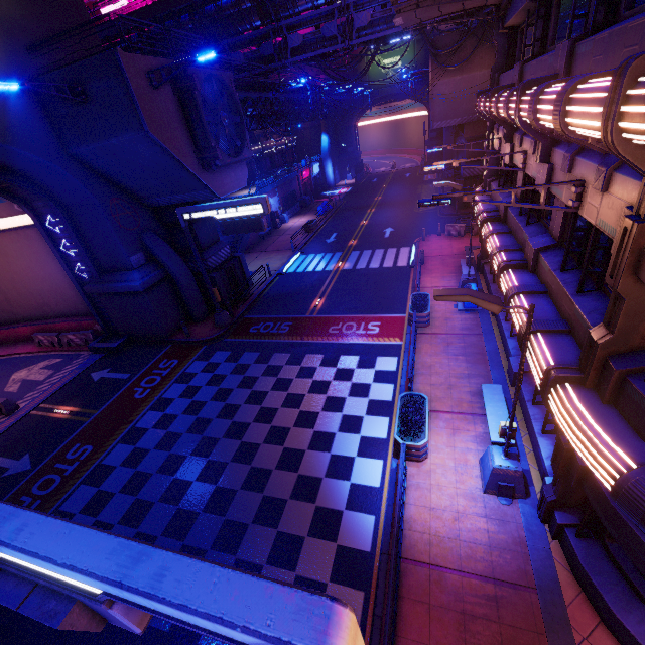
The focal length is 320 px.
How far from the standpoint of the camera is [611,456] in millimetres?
4793

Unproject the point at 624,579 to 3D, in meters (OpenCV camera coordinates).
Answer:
(6.08, 5.18, 6.49)

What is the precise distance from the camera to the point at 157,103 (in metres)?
13.9

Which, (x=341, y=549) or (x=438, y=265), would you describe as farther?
(x=438, y=265)

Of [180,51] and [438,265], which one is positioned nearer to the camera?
[438,265]

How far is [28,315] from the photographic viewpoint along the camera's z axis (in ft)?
77.7

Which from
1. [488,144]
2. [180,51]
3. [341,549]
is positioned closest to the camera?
[341,549]

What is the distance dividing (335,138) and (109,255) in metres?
51.4

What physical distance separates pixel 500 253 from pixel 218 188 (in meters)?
14.5

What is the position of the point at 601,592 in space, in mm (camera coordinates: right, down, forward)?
(5623, 5440, 6508)

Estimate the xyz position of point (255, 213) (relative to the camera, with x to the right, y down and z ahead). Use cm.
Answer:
(-330, -538, 1587)

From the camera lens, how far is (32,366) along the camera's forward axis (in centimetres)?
2086

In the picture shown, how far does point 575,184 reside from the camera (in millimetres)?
6645

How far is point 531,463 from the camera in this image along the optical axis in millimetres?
9617

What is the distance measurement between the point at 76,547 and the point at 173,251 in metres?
19.9

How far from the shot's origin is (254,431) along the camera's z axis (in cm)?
1284

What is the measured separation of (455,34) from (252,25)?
15117 millimetres

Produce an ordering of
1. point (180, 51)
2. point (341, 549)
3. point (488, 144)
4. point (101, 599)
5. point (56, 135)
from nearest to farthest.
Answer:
1. point (101, 599)
2. point (341, 549)
3. point (56, 135)
4. point (488, 144)
5. point (180, 51)

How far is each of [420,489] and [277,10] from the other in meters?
31.4

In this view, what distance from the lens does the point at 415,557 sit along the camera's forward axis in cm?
812

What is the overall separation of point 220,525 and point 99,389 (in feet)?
38.6

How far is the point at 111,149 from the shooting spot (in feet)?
48.5

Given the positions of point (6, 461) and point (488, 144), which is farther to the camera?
point (488, 144)
